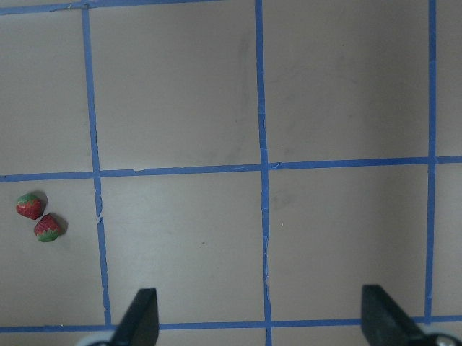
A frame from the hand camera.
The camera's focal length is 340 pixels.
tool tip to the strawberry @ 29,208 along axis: 12 inches.
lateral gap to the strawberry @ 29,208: Left by 12 inches.
